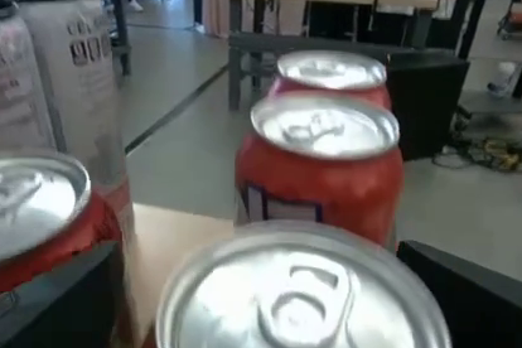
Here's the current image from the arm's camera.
If a fog effect that thickens with distance were added to this image, which of the silver lid at (x=301, y=332) or the red canned beverage at (x=318, y=158) would look more washed out?
a) the silver lid
b) the red canned beverage
Answer: b)
Would a stick that only spans the distance from the camera to the red canned beverage at (x=318, y=158) be long enough to touch the silver lid at (x=301, y=332) from the camera?
a) yes
b) no
Answer: a)
